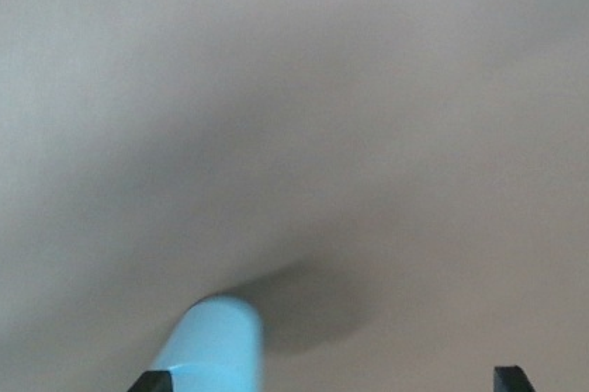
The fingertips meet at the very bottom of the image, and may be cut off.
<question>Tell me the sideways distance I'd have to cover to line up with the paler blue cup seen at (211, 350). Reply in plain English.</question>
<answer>The left/right gap between the gripper fingers and the paler blue cup seen at (211, 350) measures 8.9 centimeters left.</answer>
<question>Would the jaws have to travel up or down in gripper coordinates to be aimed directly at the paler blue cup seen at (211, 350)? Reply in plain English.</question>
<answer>In the gripper's frame, pointing straight at the paler blue cup seen at (211, 350) requires the gripper to move down.</answer>
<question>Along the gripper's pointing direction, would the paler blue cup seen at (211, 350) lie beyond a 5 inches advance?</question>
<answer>yes</answer>
